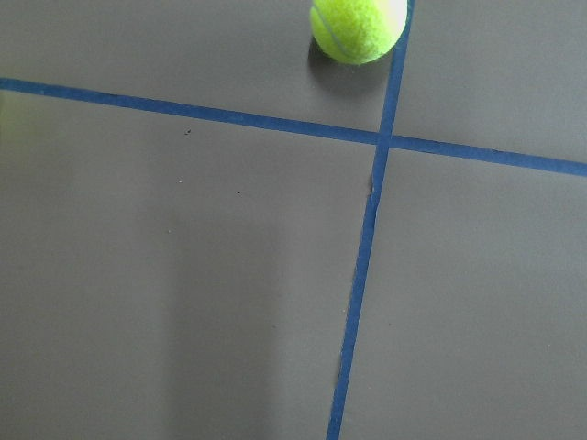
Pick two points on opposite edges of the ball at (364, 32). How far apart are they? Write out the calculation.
True size ~ 6.2 cm
Opposite edges: (312, 32), (402, 32)
Size in pixels = 402 - 312 = 90 px
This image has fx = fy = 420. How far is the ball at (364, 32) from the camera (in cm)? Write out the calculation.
Distance from the camera = focal length * true size / size in pixels = 420 * 6.2 / 90 = 28.9 cm
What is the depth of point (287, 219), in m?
0.35
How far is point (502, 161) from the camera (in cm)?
33.4
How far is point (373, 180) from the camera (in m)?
0.34
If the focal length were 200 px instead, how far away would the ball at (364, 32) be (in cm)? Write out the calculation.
Distance from the camera = focal length * true size / size in pixels = 200 * 6.2 / 90 = 13.8 cm
